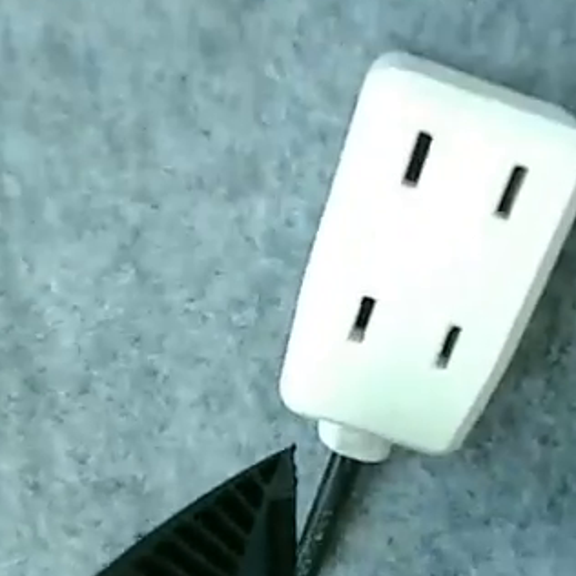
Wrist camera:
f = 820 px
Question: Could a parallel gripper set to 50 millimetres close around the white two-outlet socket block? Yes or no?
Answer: yes

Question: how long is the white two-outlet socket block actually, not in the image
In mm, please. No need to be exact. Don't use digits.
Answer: sixty millimetres

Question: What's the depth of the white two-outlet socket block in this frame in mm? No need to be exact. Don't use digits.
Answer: one hundred ten millimetres

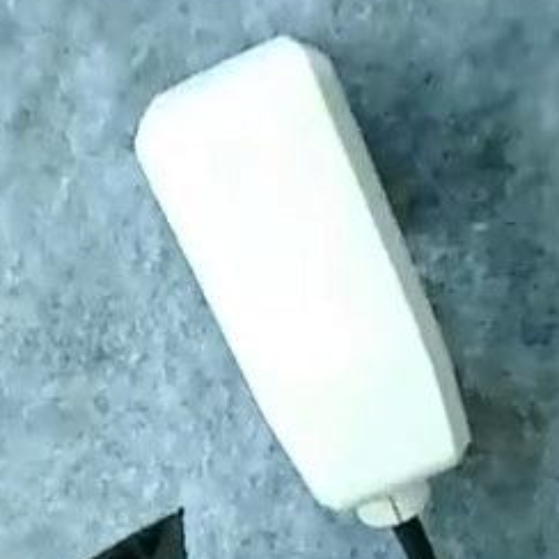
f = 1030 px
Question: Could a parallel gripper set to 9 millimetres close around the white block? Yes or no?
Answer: no

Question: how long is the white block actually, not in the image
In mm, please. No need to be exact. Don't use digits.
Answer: fifty-six millimetres

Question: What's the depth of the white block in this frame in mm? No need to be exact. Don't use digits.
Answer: one hundred seven millimetres

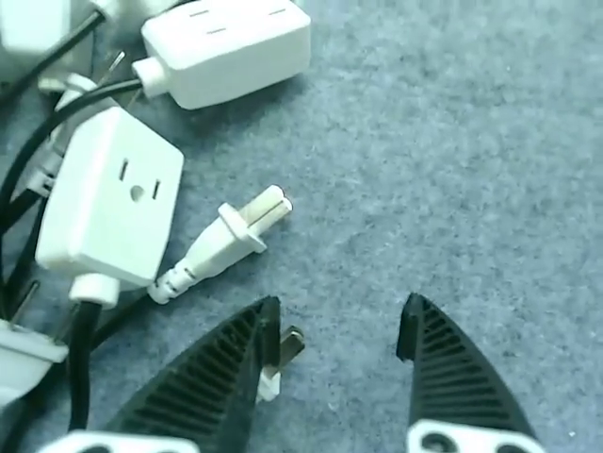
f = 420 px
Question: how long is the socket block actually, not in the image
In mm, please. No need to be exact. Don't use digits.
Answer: forty-six millimetres

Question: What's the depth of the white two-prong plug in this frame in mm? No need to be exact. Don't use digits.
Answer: one hundred twenty-seven millimetres

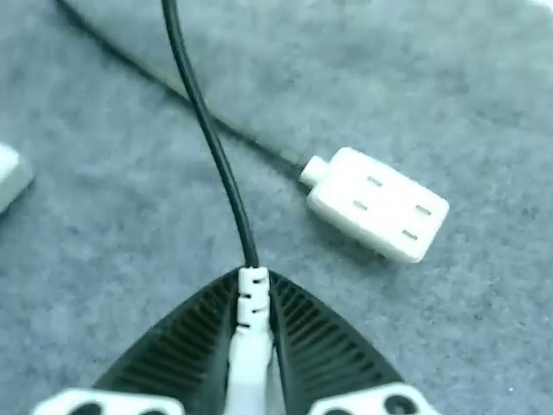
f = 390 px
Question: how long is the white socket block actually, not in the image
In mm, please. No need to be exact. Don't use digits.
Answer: fifty-seven millimetres

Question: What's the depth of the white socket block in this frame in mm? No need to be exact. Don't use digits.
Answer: one hundred fifty millimetres

